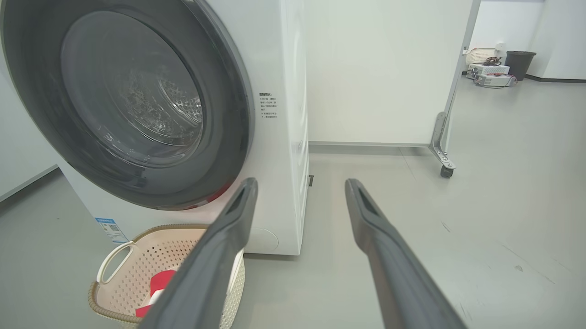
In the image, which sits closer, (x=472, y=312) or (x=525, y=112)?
(x=472, y=312)

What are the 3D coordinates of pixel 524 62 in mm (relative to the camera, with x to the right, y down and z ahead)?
(2483, -1060, 2242)

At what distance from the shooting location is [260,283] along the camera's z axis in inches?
21.57

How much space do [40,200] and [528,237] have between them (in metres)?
1.767

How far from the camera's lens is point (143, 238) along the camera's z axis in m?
0.520

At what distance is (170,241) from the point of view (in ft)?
1.819

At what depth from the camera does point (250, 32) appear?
317mm

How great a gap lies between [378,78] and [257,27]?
70.1 centimetres

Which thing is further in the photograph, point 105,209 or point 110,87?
point 105,209

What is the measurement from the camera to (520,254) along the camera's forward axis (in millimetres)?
570

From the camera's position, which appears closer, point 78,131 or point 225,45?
point 225,45

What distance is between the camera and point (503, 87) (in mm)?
2043

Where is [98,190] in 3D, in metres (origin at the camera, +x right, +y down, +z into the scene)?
(-0.461, 0.066, 0.532)

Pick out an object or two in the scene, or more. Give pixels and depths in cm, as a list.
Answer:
- dark bin (519, 64): 225.5 cm

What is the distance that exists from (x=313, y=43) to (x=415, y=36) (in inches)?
14.15

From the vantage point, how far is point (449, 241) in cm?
62.6

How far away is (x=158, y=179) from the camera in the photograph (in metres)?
0.451

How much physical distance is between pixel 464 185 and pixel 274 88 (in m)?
0.864
